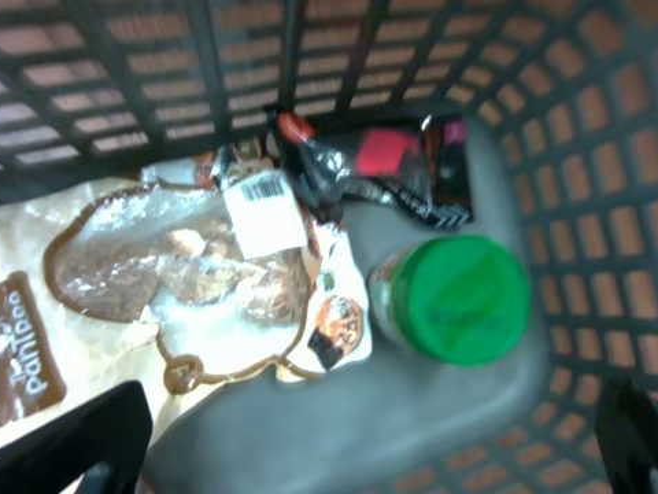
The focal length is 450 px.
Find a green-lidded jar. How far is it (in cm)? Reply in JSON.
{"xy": [448, 288], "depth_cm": 21.7}
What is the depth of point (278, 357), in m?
0.25
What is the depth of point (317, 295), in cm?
25.9
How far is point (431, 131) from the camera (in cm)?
30.8
